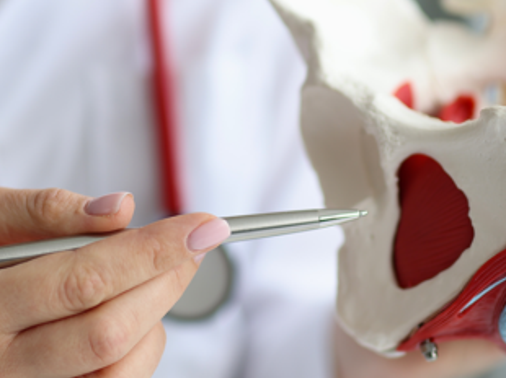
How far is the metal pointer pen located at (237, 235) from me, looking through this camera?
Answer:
49 centimetres.
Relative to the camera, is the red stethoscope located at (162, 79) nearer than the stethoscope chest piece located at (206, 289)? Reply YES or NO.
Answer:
NO.
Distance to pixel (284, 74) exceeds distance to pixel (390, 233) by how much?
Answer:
29 centimetres.
